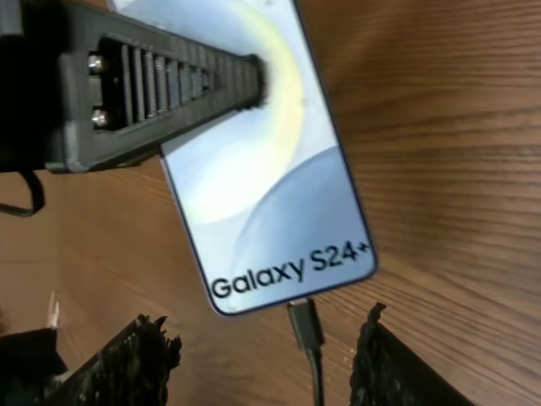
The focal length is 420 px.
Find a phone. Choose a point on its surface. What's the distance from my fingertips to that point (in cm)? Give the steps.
Where the fingertips would meet: pixel (265, 341), depth ≈ 9.5 cm
Phone: pixel (257, 169), depth ≈ 17.4 cm
Forward = object depth − fingertip depth = 17.4 − 9.5 = 7.9 cm
Right of the fingertips ≈ -0.3 cm
Down from the fingertips ≈ -4.2 cm
Straight-line distance = √(forward² + right² + down²) = √(7.9² + (-0.3)² + (-4.2)²) = 9.0 cm
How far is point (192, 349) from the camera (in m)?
0.500
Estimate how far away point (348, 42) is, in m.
0.340
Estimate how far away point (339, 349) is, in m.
0.342
